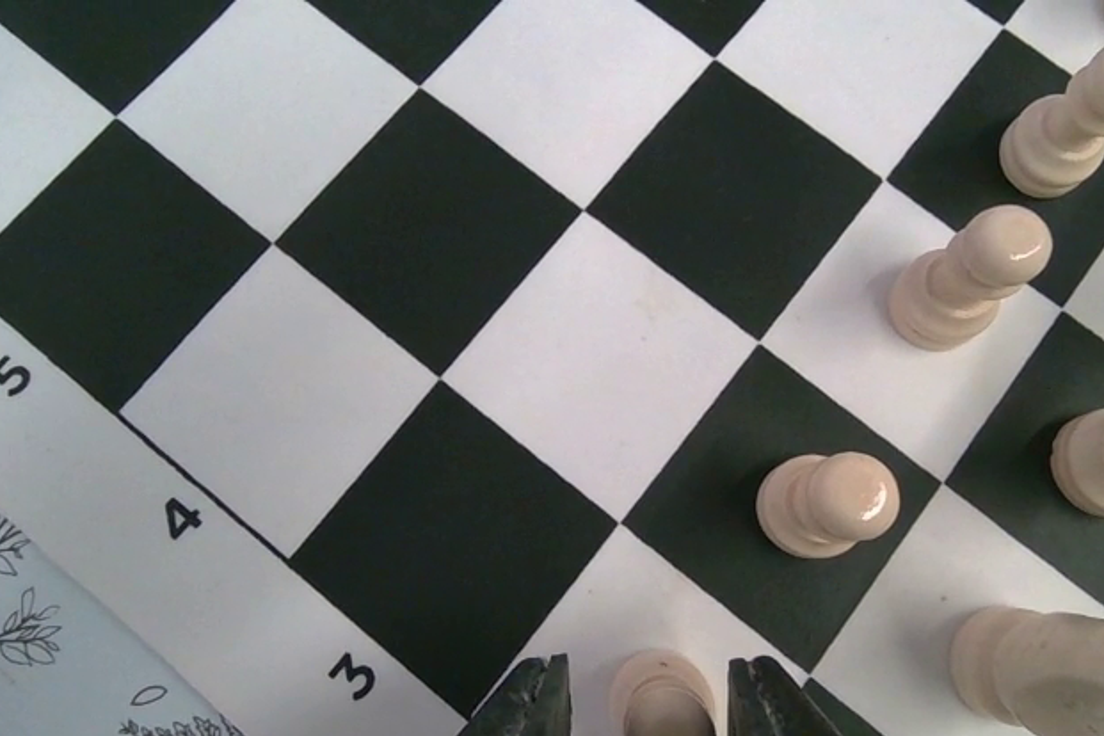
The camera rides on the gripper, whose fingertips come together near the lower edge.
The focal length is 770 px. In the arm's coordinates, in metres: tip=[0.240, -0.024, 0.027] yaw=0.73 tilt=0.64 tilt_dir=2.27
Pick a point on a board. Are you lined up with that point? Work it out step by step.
Board: at (383, 288)
Going straight down, the gripper lands at: (649, 702)
Offset right in the image ≈ -0.043 m
Offset up in the image ≈ 0.063 m
Image right, in the arm's axes = (cos(yaw), sin(yaw)) = (cos(0.73), sin(0.73)) = (0.745, 0.667)
Image up, in the arm's axes = (-sin(yaw), cos(yaw)) = (-0.667, 0.745)
Move = offset right · image right + offset up · image up = -0.043 · (0.745, 0.667) + 0.063 · (-0.667, 0.745) = (-0.074, 0.018) m
Target = tip + move = (0.240, -0.024) + (-0.074, 0.018) = (0.166, -0.006) m
Distance to move = √((-0.074)² + 0.018²) = 0.076 m
Lined up (within 0.02 m)? 0.076 ≥ 0.02, so no
